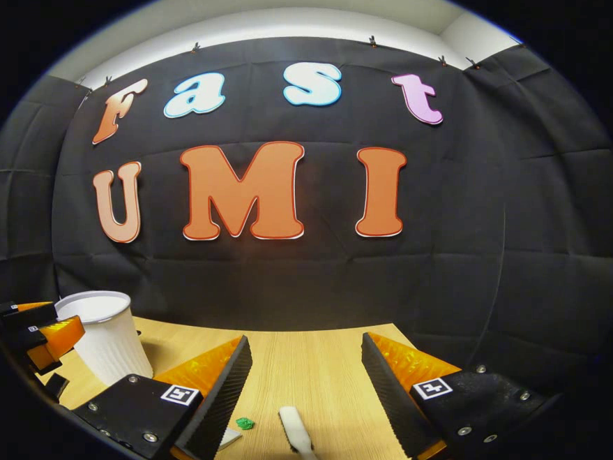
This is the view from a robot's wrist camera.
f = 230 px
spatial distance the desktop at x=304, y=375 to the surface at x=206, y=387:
44.3 centimeters
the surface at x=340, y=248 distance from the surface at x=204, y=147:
46.6 centimeters
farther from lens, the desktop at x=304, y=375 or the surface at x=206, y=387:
the desktop at x=304, y=375
